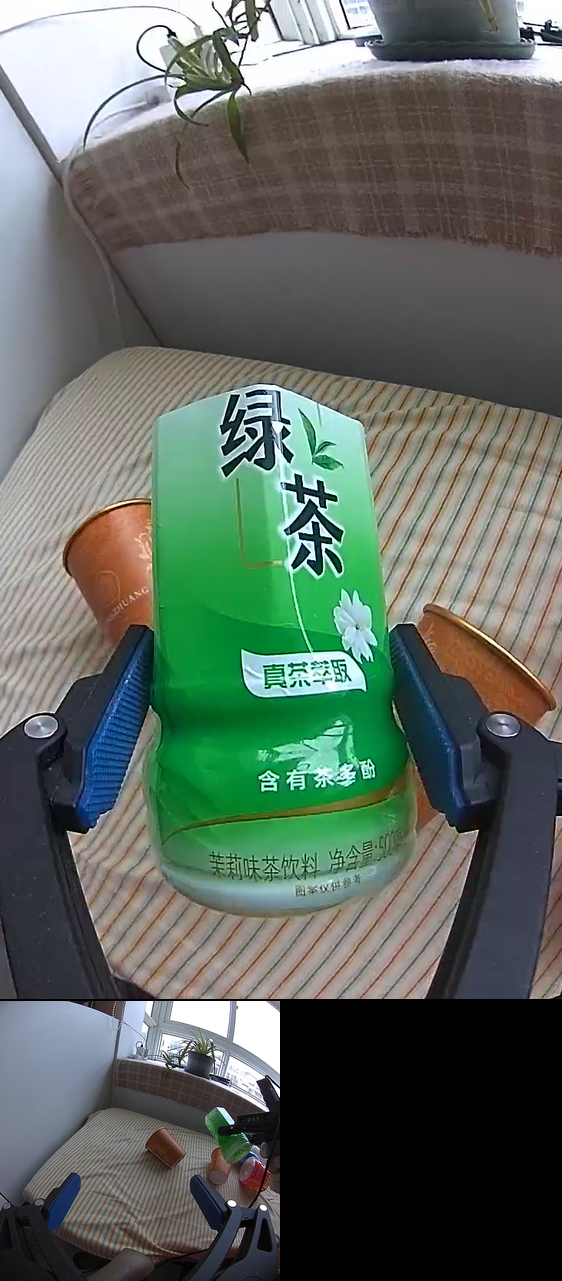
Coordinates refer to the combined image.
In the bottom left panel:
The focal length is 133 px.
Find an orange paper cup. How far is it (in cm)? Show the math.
Location: (165, 1149)
Edges: (152, 1134), (179, 1161)
Size in the image = sqrt((179 - 152)**2 + (1161 - 1134)**2) = 38 px
Actual size ~ 8.9 cm
Distance = focal length * actual size / size in the image = 133 * 8.9 / 38 = 31.2 cm
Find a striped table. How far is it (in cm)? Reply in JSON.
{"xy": [111, 1184], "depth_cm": 25.0}
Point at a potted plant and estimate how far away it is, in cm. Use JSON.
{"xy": [199, 1059], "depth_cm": 48.1}
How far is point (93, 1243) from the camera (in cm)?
15.1
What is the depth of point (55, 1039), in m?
0.214
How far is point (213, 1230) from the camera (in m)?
0.177
